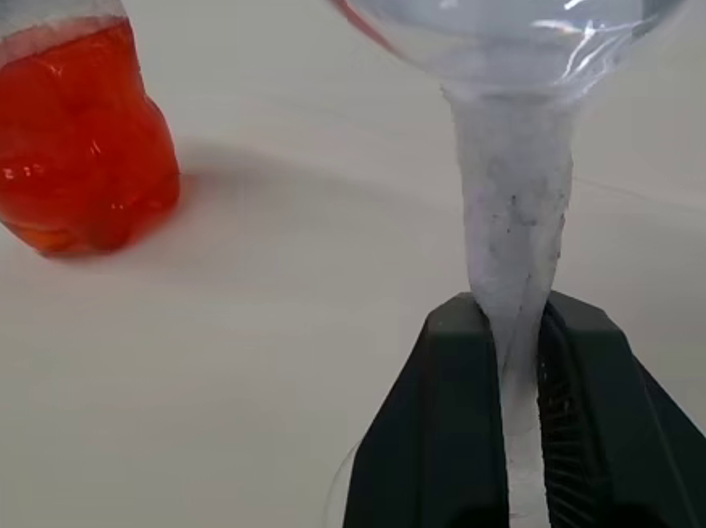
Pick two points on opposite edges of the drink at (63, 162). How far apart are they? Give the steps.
Physical size ~ 7.2 cm
Opposite edges: (17, 35), (96, 252)
Apparent size = sqrt((96 - 17)**2 + (252 - 35)**2) = 231 px
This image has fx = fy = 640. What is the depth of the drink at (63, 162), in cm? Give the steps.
Distance from the camera = focal length * physical size / apparent size = 640 * 7.2 / 231 = 19.9 cm
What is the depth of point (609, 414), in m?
0.07
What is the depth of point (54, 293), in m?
0.21
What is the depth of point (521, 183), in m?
0.08
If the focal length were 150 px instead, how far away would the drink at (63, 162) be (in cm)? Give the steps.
Distance from the camera = focal length * physical size / apparent size = 150 * 7.2 / 231 = 4.7 cm
